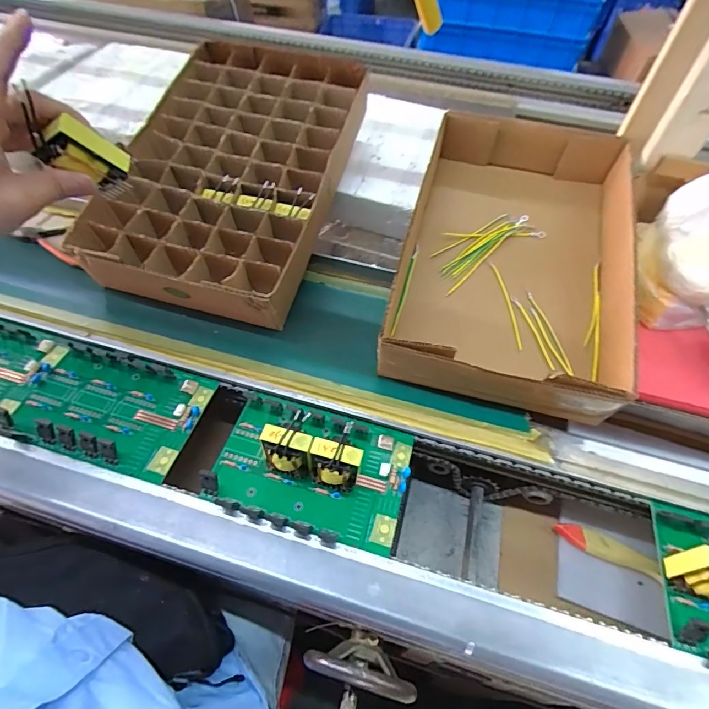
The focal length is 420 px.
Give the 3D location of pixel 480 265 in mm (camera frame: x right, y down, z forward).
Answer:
(157, -112, 525)

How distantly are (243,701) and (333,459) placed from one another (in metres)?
0.29

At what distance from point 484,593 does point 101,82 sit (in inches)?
38.77

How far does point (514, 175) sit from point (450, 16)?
4.579 ft

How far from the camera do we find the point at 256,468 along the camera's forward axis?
1.323ft

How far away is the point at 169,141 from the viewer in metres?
0.55

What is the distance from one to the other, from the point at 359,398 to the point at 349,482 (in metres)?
0.09

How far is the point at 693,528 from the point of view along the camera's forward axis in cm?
37.9

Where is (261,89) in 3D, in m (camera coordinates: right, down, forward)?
(-0.130, -0.372, 0.589)

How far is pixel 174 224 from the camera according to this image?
49.2 cm

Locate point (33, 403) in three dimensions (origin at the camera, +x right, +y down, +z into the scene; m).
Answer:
(-0.335, 0.051, 0.438)

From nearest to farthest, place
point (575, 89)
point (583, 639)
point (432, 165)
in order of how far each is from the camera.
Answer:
1. point (583, 639)
2. point (432, 165)
3. point (575, 89)

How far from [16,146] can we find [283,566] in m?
0.38

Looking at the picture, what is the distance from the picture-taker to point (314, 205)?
49.4 centimetres

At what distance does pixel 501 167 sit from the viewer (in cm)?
60.5

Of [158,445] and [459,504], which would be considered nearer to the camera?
[158,445]

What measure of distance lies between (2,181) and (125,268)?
0.19m

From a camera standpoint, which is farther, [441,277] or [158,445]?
[441,277]

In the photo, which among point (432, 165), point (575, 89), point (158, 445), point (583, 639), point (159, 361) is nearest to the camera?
point (583, 639)

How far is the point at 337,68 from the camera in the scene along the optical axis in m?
0.58

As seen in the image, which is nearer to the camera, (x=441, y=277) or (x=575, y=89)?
(x=441, y=277)

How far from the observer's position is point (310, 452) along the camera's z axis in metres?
0.36

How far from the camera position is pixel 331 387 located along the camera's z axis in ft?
1.47
